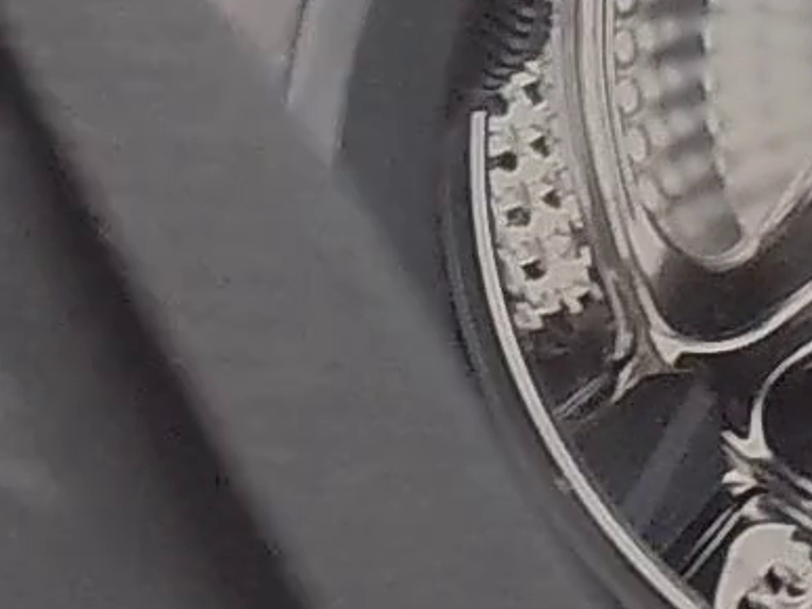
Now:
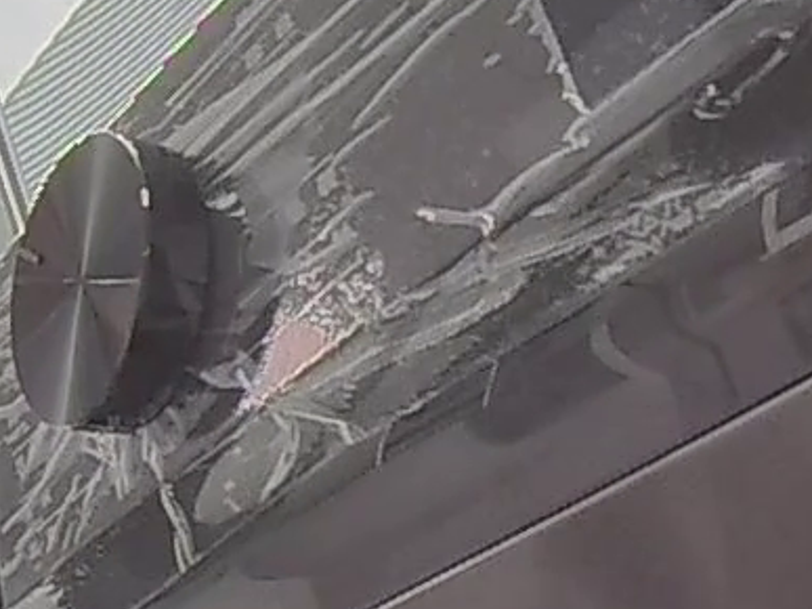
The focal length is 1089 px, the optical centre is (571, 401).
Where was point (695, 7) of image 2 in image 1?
out of view
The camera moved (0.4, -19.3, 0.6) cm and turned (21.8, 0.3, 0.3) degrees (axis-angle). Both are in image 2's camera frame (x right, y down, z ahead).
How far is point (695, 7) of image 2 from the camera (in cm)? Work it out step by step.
Match in image 1: out of view, so can't triangulate
Estimated depth ≈ 13.9 cm
